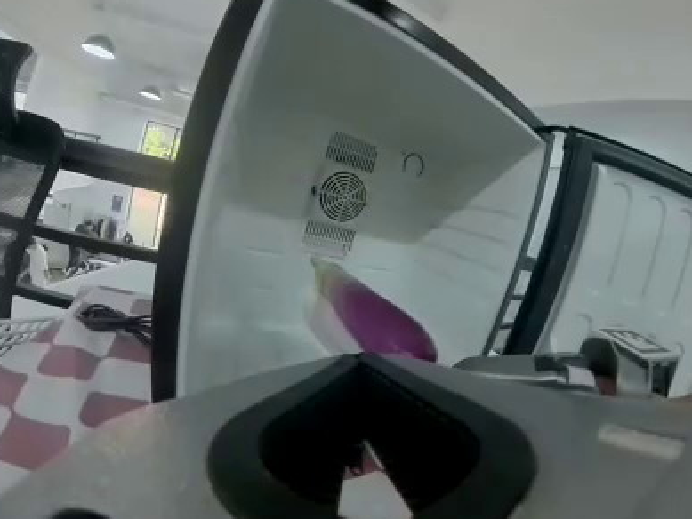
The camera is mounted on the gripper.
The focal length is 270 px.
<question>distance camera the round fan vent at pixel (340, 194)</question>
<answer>43.8cm</answer>
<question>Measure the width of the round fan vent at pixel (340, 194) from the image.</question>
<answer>7.9cm</answer>
